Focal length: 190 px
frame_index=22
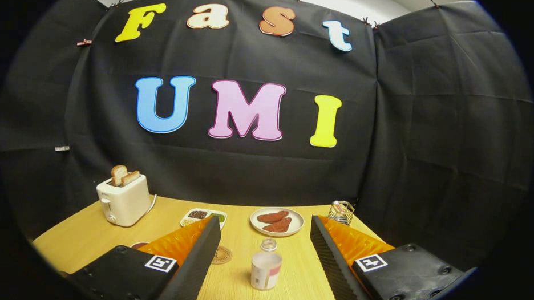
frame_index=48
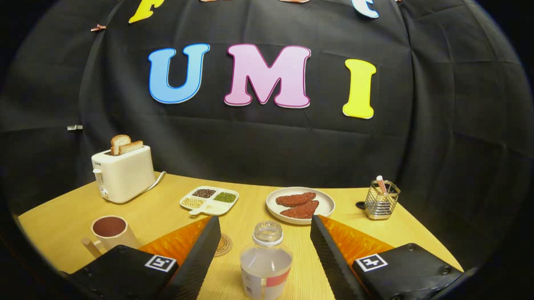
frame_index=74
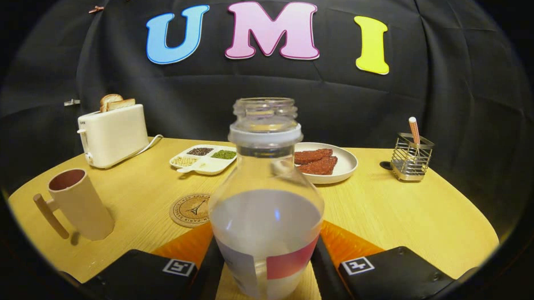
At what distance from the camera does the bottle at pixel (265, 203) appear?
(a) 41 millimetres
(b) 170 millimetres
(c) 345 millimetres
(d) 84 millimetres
(d) 84 millimetres
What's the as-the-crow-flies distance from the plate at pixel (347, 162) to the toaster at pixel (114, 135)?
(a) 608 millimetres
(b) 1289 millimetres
(a) 608 millimetres
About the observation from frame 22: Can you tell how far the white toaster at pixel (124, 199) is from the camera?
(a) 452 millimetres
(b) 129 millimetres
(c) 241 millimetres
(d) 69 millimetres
(a) 452 millimetres
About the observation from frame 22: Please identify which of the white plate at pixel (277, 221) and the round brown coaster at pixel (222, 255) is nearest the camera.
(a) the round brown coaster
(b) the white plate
(a) the round brown coaster
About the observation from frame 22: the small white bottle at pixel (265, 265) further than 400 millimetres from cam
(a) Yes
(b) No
(b) No
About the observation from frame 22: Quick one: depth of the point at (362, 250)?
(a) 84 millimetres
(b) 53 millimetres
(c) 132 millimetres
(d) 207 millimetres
(a) 84 millimetres
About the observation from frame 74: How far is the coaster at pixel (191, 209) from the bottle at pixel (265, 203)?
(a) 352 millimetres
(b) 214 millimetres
(b) 214 millimetres
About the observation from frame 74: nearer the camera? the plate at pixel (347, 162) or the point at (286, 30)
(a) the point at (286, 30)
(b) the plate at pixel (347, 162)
(b) the plate at pixel (347, 162)
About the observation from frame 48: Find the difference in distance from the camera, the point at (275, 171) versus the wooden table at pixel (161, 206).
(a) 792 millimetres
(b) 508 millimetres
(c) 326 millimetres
(c) 326 millimetres
